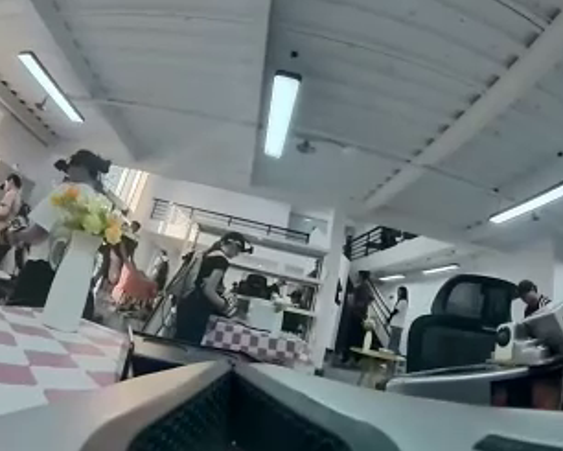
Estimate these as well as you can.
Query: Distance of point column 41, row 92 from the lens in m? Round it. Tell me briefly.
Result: About 2.8 m.
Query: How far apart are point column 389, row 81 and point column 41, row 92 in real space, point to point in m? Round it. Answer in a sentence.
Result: They're about 4.4 m apart.
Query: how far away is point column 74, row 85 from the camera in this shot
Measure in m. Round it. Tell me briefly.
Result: 2.6 m.
